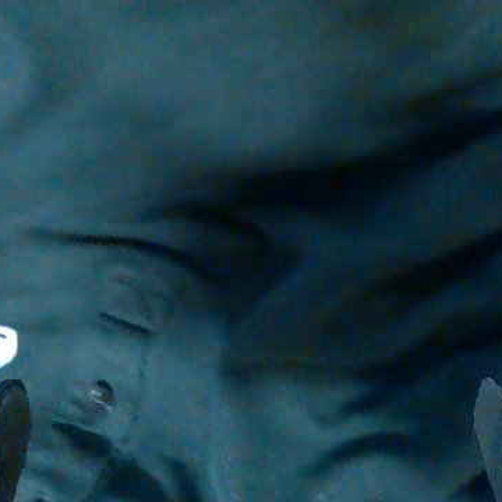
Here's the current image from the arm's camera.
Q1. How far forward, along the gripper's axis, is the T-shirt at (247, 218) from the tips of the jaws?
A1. 3.4 inches in the pointing direction.

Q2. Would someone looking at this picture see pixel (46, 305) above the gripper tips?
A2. Yes.

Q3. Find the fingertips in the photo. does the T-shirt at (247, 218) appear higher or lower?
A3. In the photo, the T-shirt at (247, 218) appears higher than the fingertips.

